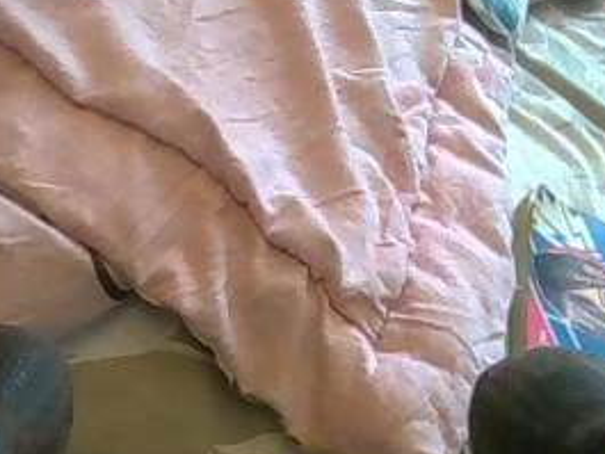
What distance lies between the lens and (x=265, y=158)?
0.373 metres

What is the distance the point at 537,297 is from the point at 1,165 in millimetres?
230

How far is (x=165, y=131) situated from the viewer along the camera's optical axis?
35.5 cm

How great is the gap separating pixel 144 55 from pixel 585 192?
0.837 feet

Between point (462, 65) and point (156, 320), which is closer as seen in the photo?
point (156, 320)

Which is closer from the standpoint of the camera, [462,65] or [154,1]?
[154,1]

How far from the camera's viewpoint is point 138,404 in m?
0.340

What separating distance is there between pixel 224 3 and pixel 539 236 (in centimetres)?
18.0

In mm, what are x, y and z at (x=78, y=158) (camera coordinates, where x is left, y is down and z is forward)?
(84, -25, 342)

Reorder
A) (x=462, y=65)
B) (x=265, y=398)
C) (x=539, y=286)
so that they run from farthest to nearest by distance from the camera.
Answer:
(x=462, y=65), (x=539, y=286), (x=265, y=398)

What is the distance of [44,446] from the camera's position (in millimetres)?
81

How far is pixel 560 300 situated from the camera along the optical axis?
0.412 m

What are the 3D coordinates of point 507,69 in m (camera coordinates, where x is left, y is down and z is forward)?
(-0.109, -0.084, 0.528)

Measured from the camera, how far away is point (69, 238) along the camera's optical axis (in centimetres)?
33.1

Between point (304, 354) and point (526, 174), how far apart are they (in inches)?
8.23

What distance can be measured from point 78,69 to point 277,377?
0.465ft

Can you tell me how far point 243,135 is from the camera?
1.235 feet

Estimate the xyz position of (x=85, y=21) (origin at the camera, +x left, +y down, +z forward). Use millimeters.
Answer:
(89, -83, 377)

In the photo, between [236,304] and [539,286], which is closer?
[236,304]

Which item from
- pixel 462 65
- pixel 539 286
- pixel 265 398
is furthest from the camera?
pixel 462 65

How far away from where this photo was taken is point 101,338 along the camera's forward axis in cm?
34.1

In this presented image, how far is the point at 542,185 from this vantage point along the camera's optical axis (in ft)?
1.491

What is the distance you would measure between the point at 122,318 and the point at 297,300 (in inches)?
2.62
